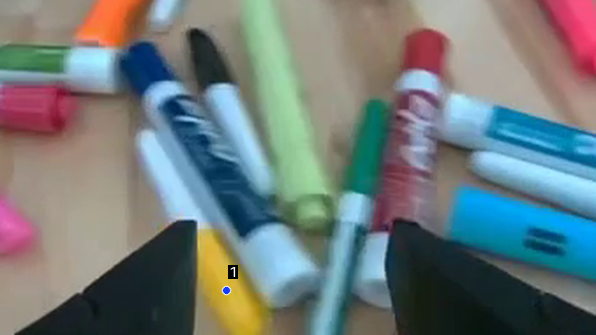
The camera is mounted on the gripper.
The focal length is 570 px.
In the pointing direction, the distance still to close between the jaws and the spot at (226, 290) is 0.047m.
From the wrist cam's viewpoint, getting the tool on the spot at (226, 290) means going down.
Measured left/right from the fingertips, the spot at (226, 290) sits 0.015m left.
